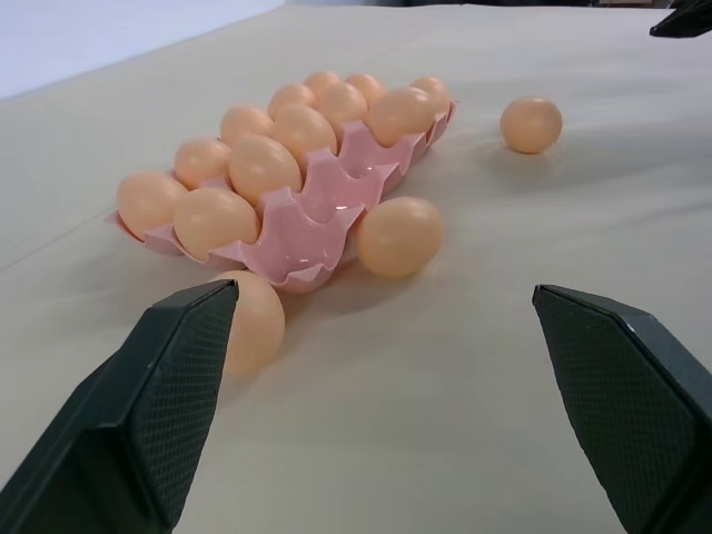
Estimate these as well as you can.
**Question:** When you look at this photo, can you tell me which of the two, the surface at (383, 157) or the surface at (181, 457), is positioned farther away from the camera that took it?
**Answer:** The surface at (383, 157).

**Question:** In this photo, does the carton seen at (305, 229) lie less than 0.35 m from the point the shot was taken from?
**Answer:** Yep.

**Question:** From where the camera stands, is the surface at (251, 243) or the surface at (477, 138) closer?
**Answer:** The surface at (251, 243).

